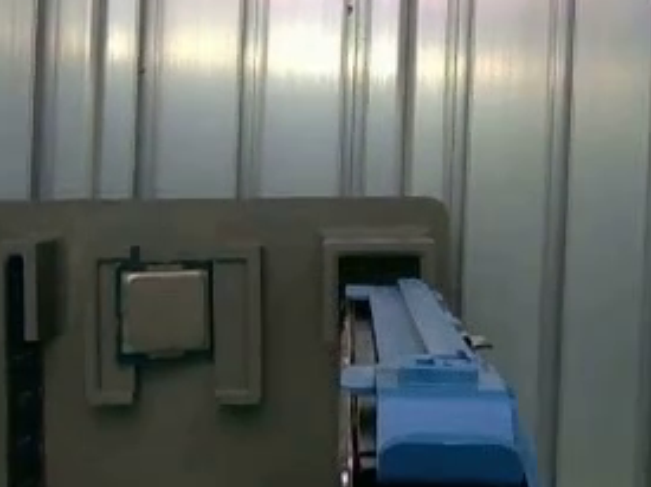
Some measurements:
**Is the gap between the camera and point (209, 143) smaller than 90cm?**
yes

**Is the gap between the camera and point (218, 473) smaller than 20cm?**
no

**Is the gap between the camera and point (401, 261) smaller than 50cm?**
yes

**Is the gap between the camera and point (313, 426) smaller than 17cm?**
no

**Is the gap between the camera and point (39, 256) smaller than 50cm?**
yes

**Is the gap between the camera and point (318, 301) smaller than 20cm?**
no

